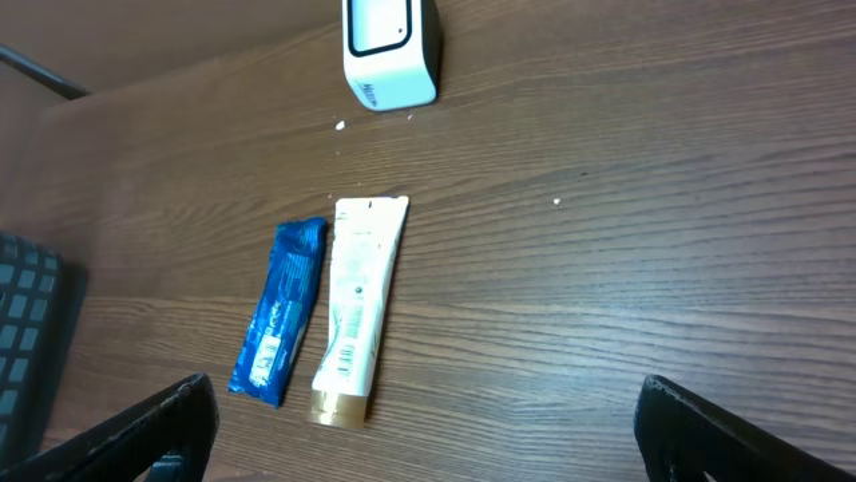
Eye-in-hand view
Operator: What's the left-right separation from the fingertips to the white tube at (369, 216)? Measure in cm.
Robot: Best guess: 5.5 cm left.
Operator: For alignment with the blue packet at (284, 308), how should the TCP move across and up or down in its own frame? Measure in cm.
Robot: It's 13.4 cm left and 15.9 cm down in the gripper's frame.
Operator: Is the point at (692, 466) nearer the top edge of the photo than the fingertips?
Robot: No.
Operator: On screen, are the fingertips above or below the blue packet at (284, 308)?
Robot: The fingertips appear below the blue packet at (284, 308) in the shot.
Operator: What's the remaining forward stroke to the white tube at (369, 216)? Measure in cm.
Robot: 32.6 cm ahead.
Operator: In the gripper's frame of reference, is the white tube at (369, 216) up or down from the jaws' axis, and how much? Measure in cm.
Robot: The TCP, moving up or down in the gripper's frame to center on the white tube at (369, 216), needs to go 8.6 cm down.
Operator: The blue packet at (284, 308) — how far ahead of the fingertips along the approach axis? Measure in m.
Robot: 0.273 m or so.
